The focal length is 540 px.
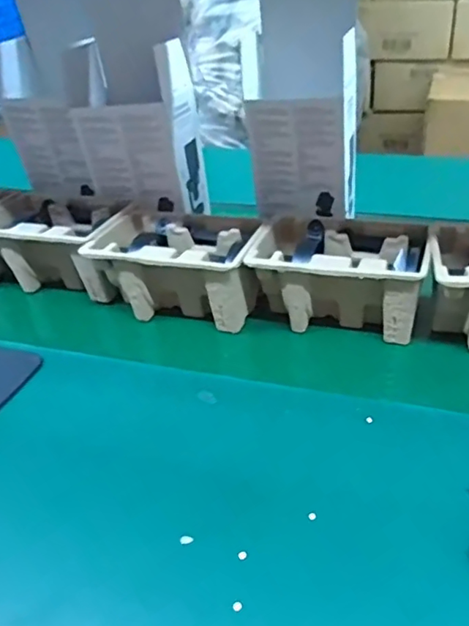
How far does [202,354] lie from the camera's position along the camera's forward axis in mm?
728

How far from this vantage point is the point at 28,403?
653 millimetres

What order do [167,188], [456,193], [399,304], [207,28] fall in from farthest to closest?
[207,28] → [456,193] → [167,188] → [399,304]

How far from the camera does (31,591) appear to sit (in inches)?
17.42

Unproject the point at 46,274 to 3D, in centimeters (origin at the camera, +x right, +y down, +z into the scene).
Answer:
(-29.0, -5.3, 89.8)

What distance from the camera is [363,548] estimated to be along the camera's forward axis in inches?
17.44

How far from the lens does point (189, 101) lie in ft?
3.066

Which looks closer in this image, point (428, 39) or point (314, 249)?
point (314, 249)

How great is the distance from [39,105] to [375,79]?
145.1 cm

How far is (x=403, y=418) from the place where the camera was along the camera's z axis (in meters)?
0.559

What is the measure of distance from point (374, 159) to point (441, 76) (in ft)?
2.377

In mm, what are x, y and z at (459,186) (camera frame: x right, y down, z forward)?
(546, -298, 1290)

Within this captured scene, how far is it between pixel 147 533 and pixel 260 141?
0.625m

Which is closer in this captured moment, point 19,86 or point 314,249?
point 314,249

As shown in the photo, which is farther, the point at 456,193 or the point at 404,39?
the point at 404,39

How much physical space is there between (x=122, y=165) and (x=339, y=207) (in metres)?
0.356

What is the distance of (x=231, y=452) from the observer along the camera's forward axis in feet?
1.782

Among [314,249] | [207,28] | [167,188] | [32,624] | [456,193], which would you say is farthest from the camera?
[207,28]

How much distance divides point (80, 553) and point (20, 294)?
55.0 cm

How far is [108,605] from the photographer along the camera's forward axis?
424 mm

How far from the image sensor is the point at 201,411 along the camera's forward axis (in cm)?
60.2

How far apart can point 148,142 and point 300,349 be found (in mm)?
423

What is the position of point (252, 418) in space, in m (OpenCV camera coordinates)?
(0.021, 0.119, 0.582)
